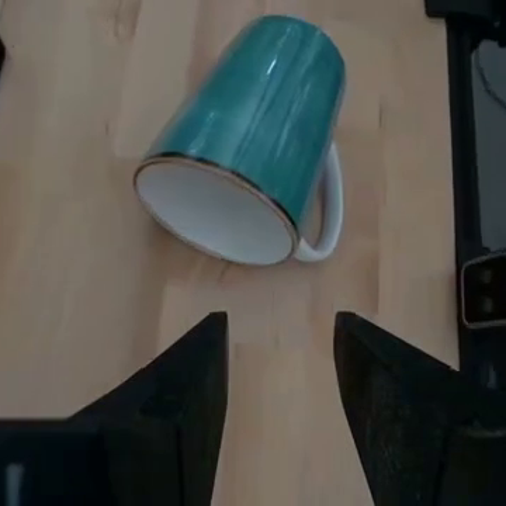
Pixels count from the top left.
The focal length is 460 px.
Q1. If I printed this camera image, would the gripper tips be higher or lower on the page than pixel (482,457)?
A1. Higher.

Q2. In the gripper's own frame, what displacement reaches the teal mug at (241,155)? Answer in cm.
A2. 1.3 cm to the left; 2.8 cm up; 11.6 cm forward.

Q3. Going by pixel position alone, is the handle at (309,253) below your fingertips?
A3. No.

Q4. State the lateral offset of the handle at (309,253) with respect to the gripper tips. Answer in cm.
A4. 2.9 cm to the right.

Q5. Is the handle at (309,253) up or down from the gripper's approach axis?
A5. Down.

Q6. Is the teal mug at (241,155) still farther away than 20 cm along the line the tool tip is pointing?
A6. No.

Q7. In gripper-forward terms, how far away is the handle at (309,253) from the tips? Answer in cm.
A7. About 17.6 cm.

